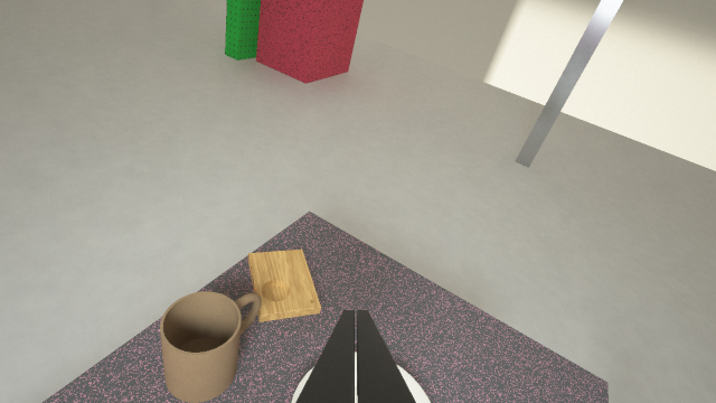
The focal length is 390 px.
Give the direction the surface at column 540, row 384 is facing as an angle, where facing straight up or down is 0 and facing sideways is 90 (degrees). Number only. 0
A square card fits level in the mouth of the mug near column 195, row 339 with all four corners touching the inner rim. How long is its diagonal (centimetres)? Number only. 6.6
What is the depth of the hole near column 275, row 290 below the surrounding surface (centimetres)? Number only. 1.2
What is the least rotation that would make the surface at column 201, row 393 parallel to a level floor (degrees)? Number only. 90
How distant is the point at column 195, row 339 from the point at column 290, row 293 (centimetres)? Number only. 12.3
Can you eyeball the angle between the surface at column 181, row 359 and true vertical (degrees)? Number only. 0
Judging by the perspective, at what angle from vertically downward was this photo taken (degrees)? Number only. 56
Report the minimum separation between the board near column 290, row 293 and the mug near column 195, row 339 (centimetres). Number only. 1.8
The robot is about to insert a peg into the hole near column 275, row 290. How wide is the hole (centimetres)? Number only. 3.6
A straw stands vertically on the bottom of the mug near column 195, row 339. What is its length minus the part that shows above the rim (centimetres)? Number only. 7.5
